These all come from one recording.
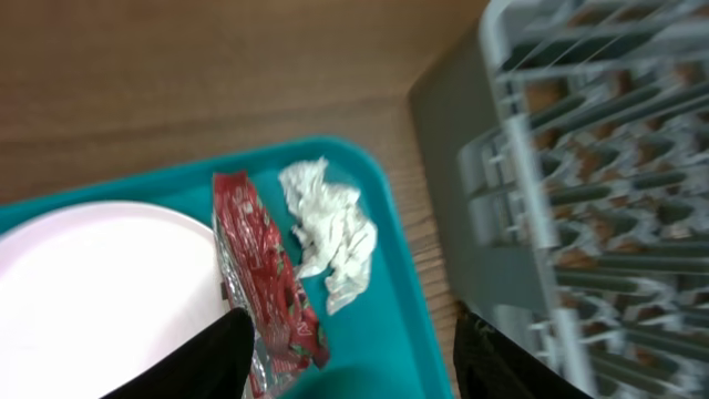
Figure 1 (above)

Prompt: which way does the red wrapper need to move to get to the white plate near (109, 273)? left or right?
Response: Left

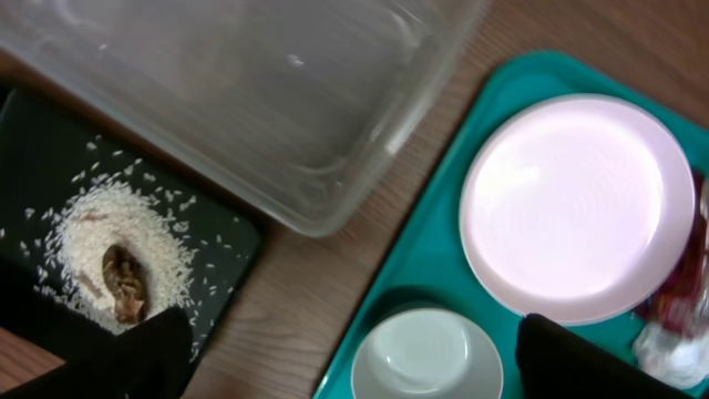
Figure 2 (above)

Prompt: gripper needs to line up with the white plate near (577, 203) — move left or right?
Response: Right

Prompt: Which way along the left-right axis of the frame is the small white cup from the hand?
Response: Right

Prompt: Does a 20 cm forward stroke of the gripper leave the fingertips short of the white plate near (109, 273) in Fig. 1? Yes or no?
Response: No

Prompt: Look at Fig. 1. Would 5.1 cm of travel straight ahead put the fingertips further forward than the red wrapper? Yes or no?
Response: No

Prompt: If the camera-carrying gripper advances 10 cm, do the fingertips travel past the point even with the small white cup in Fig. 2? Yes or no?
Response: No

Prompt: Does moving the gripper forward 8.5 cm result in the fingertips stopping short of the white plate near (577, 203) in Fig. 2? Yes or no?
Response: Yes

